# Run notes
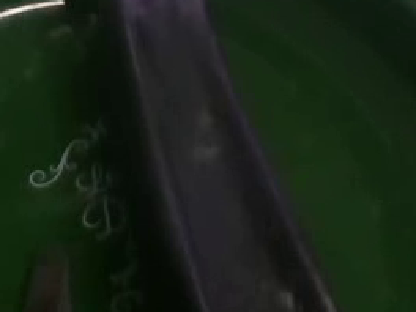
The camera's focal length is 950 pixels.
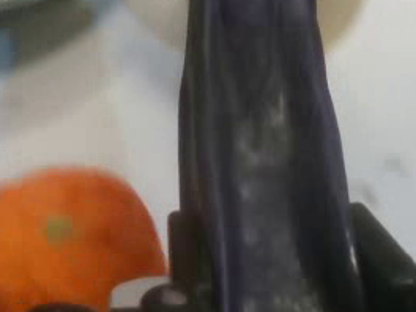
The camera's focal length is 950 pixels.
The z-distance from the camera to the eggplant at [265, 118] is 179 millimeters.
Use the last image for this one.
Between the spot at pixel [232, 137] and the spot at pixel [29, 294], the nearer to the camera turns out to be the spot at pixel [232, 137].
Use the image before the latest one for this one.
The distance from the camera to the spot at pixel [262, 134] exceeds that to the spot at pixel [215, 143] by 50 millimeters.
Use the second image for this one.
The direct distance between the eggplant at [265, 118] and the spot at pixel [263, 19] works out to 19 millimeters.
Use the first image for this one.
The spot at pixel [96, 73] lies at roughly 295 millimeters from the camera.
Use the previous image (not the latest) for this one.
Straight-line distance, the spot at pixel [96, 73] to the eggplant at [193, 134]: 59 millimeters.
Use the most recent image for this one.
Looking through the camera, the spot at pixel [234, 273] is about 171 millimeters away.
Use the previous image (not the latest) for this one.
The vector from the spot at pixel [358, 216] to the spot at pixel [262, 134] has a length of 37 millimeters.
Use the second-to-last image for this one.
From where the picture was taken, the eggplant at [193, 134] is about 248 millimeters away.
